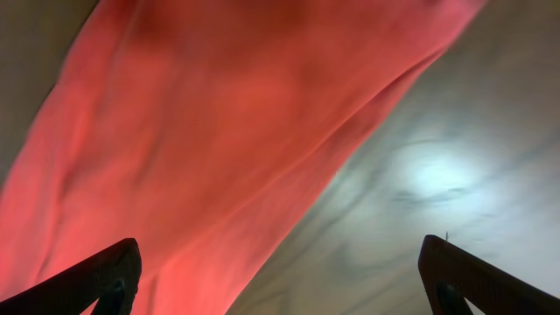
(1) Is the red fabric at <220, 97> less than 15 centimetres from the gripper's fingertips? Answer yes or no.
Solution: Yes
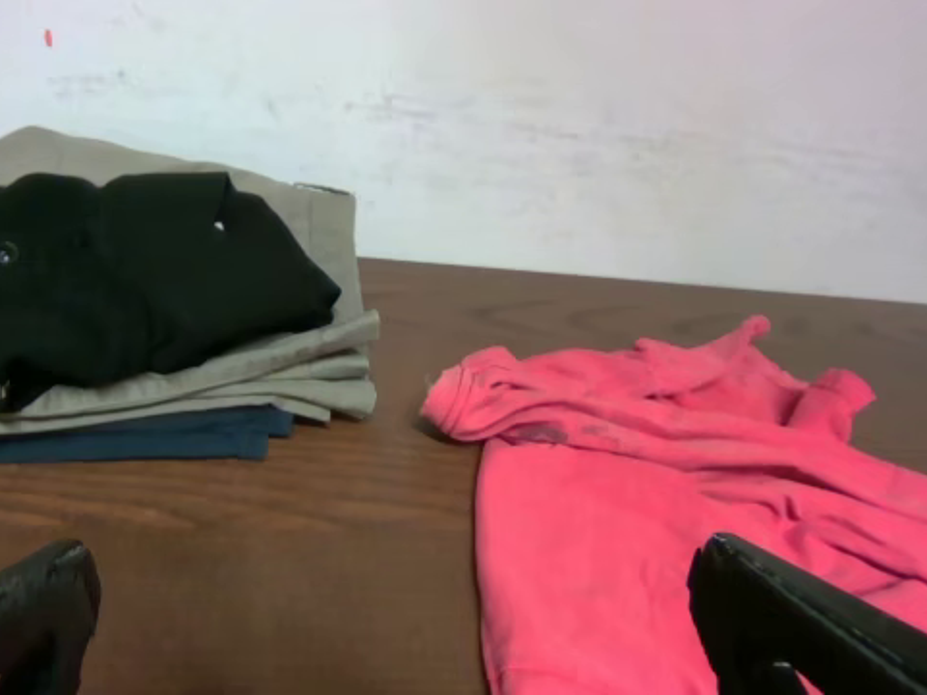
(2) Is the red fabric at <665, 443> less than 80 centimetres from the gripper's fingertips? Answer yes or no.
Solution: Yes
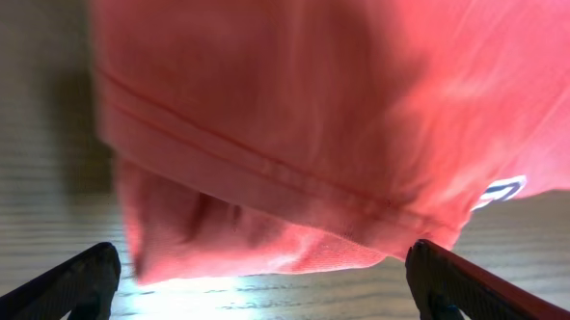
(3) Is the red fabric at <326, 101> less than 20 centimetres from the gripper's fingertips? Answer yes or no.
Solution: Yes
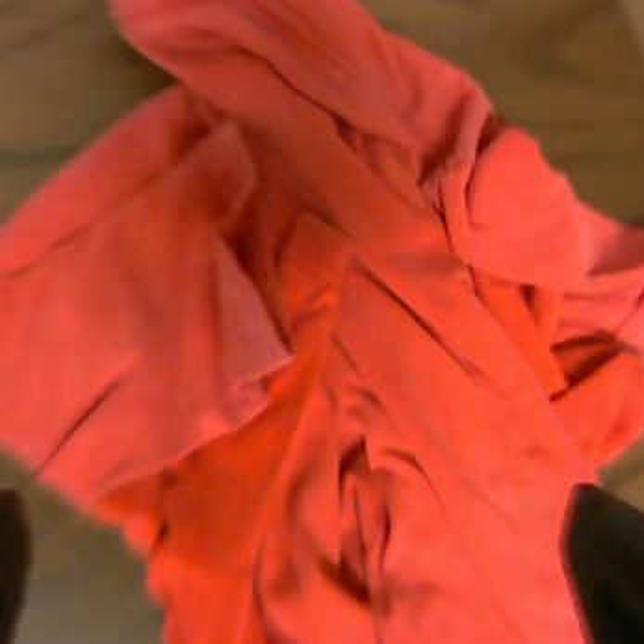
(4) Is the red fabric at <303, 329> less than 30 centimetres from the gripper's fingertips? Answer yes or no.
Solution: Yes
